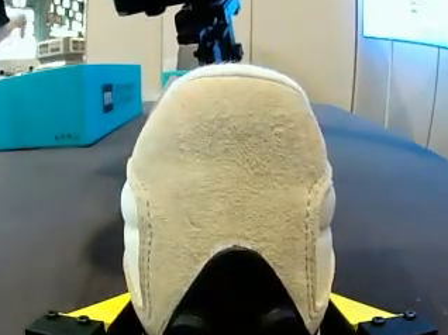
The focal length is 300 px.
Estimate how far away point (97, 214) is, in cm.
24.7
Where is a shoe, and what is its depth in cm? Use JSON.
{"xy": [227, 171], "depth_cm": 7.9}
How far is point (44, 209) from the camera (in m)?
0.25
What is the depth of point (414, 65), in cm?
198.6
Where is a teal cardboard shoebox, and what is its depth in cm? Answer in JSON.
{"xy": [71, 106], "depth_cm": 43.2}
